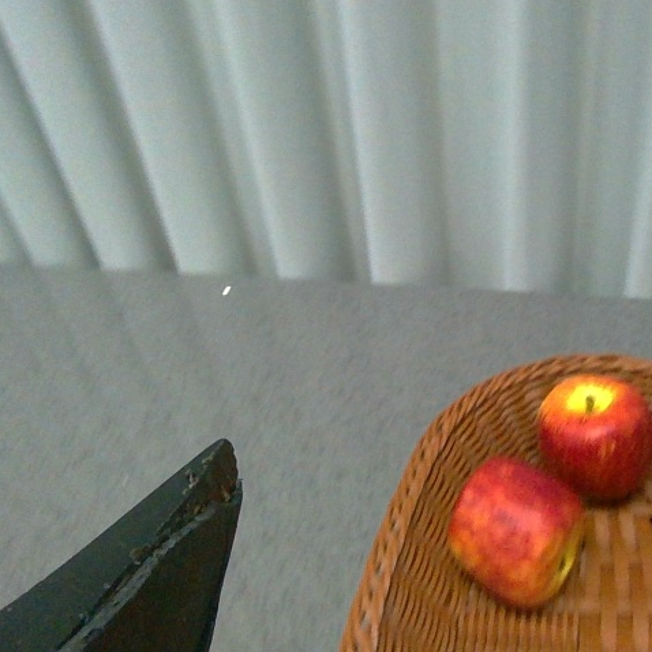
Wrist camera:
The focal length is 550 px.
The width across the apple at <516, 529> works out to 6.5 centimetres.
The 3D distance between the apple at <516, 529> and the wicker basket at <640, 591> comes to 9.1 centimetres.
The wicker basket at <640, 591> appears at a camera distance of 28.9 centimetres.
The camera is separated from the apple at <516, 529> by 25.8 centimetres.
